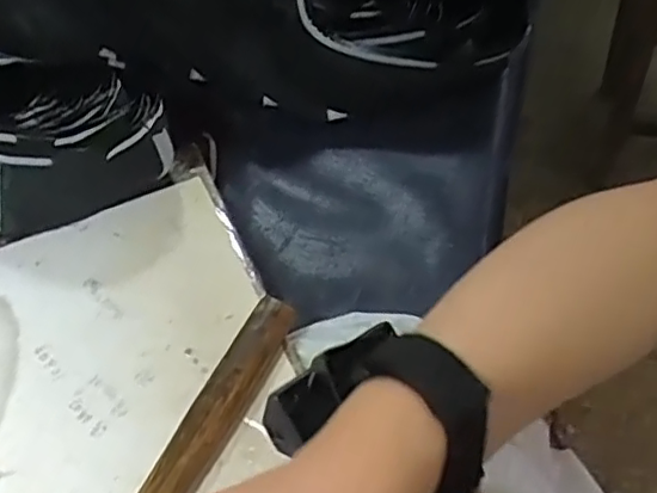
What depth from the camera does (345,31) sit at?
0.540 meters

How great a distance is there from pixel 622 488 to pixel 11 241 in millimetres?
979

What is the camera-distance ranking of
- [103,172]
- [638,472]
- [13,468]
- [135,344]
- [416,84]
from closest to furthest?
[13,468] < [135,344] < [103,172] < [416,84] < [638,472]

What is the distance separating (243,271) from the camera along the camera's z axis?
477 millimetres

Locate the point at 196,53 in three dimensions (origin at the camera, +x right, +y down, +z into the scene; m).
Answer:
(-0.106, -0.156, 0.564)

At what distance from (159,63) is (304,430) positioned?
15.21 inches

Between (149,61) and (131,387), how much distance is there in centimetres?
28.1

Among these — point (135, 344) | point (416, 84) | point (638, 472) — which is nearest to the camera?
point (135, 344)

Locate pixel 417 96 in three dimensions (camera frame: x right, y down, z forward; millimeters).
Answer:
(70, -119, 566)

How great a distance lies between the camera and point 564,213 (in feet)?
1.086

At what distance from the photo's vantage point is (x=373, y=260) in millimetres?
481

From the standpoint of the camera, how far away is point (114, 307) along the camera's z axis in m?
0.463

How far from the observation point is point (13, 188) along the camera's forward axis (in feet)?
1.624

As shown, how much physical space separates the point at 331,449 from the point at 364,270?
236mm

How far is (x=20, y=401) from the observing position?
1.396 feet

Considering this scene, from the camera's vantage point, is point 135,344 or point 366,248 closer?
point 135,344

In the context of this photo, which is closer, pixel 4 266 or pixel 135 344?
pixel 135 344

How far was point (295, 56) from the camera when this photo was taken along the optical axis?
545 mm

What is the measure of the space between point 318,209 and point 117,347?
0.171 metres

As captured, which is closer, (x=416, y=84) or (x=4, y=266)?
(x=4, y=266)

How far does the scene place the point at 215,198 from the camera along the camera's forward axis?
0.517 metres

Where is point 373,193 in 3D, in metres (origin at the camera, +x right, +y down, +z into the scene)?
(0.032, -0.039, 0.525)

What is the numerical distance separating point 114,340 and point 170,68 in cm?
24.7
